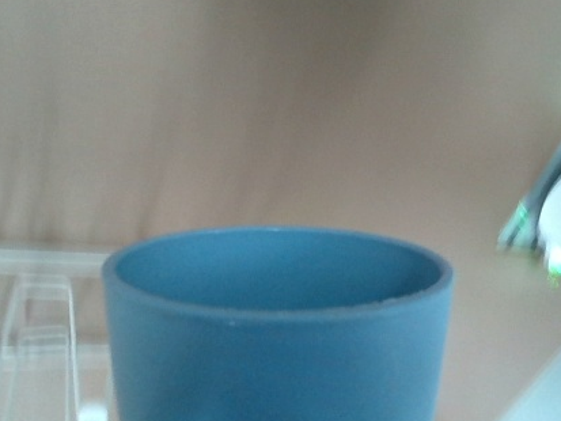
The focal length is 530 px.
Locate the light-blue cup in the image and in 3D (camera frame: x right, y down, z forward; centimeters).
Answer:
[280,368], at (0.0, 2.7, 8.7)

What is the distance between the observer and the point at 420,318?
0.095m

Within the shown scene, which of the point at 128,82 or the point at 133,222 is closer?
the point at 128,82

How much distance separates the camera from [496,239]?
0.581m

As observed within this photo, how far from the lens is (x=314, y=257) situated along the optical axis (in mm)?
154

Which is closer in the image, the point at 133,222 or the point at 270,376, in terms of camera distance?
the point at 270,376

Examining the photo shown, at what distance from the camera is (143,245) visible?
13.2 centimetres

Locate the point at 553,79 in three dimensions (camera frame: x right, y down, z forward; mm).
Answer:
(249, -120, 472)

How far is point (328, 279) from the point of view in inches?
6.08

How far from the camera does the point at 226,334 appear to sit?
0.086 metres

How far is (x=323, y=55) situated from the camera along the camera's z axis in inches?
16.41

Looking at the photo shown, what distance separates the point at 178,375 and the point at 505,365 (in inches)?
30.43

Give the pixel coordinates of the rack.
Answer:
(15, 368)

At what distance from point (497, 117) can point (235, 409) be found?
462 millimetres

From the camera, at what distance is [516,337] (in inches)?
27.92

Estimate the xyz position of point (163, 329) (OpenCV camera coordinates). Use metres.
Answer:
(-0.020, 0.021, 0.091)

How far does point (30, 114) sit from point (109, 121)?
0.054 metres

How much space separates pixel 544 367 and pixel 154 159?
2.217 feet

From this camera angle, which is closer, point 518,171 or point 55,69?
point 55,69
